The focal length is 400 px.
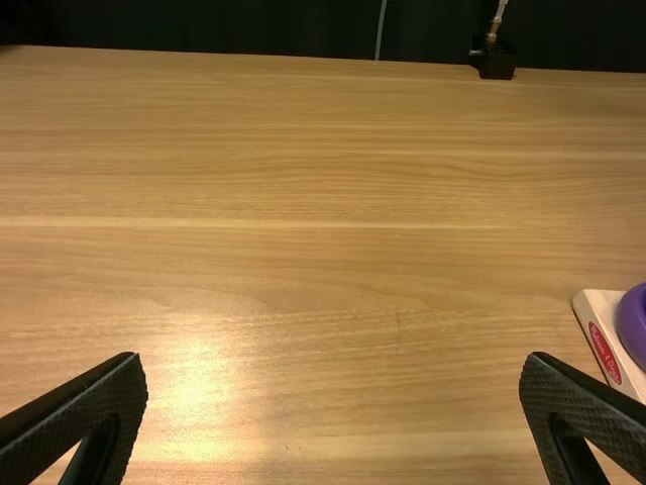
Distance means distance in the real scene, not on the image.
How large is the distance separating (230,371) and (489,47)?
53.9 cm

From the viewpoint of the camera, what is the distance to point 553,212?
1.112ft

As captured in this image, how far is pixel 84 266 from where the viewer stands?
0.873ft

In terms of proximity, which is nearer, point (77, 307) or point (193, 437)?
point (193, 437)

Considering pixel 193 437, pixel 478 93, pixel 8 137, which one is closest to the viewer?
pixel 193 437

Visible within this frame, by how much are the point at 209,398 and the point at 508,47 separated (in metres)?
0.57

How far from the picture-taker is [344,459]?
0.625 feet

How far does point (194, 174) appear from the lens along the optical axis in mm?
348

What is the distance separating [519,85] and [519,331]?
16.48 inches

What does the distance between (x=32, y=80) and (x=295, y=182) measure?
1.200ft

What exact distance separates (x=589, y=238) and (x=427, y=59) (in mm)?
384

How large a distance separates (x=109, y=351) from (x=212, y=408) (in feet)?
0.23

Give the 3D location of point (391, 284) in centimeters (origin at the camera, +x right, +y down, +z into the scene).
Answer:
(4.4, 3.0, 27.1)

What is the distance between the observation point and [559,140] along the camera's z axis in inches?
16.97

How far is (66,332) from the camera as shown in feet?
0.75

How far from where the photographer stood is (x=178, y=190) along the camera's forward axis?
330 mm

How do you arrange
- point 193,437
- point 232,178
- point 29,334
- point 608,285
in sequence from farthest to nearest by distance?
point 232,178 → point 608,285 → point 29,334 → point 193,437

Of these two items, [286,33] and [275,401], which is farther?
[286,33]

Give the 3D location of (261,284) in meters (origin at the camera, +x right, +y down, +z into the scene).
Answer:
(-0.043, 0.029, 0.264)

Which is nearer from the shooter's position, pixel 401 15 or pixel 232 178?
pixel 232 178

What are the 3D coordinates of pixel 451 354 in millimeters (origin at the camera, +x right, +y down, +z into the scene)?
(75, 68, 235)

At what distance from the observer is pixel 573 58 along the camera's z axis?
0.59m

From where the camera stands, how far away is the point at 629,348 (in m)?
0.22
